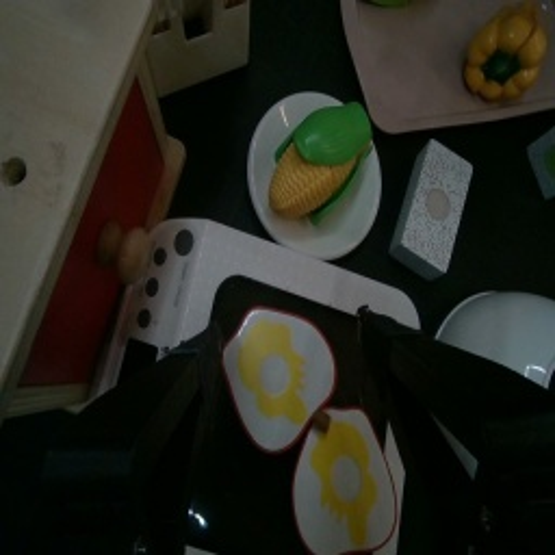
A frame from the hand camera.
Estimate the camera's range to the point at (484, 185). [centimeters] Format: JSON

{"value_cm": 25.1}

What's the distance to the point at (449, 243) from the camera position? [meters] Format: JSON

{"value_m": 0.220}

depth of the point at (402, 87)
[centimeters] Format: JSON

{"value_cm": 25.8}

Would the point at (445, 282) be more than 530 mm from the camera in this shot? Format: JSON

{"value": false}

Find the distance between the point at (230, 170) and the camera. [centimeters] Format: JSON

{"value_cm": 22.7}

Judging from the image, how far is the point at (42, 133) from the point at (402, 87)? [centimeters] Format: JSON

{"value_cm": 23.8}

